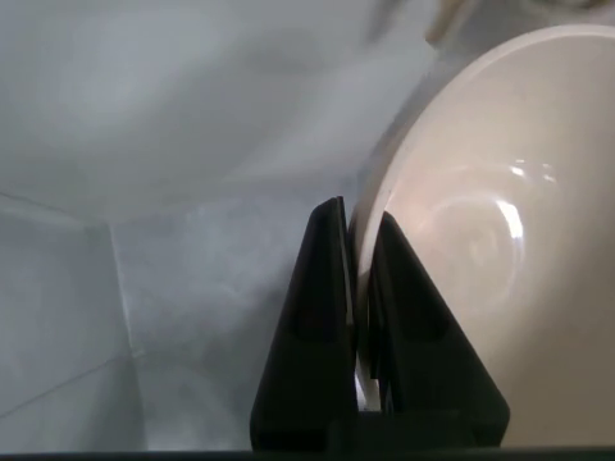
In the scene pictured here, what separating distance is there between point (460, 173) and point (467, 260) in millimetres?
33

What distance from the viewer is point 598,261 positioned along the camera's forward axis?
157 millimetres

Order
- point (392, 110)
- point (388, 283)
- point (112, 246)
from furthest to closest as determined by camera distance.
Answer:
point (112, 246) > point (392, 110) > point (388, 283)

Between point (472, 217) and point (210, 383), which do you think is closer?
point (472, 217)

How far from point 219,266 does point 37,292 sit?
1.004ft

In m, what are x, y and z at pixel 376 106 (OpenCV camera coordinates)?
(0.068, -0.122, 0.413)

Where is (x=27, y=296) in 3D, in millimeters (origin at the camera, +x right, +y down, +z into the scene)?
(-318, 75, 482)

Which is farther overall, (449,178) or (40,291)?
(40,291)

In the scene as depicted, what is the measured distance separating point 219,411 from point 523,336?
2.366 ft

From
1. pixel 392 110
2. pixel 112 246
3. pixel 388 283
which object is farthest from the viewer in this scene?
pixel 112 246

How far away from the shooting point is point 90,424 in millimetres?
559

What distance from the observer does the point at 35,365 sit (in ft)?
1.553

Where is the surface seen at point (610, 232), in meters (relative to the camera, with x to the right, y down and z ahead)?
(0.115, 0.001, 0.154)

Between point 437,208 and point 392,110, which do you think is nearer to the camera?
point 437,208

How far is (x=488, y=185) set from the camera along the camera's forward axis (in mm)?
153

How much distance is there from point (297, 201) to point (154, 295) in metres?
0.305

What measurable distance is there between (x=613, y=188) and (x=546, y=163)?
0.026 metres

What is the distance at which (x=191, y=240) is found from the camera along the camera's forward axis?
75.4 centimetres

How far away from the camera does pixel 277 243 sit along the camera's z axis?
0.776 metres

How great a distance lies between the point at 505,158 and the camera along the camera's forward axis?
14.9cm

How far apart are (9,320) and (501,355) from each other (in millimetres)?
484

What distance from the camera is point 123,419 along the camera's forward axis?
0.655m

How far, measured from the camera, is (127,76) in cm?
26.0
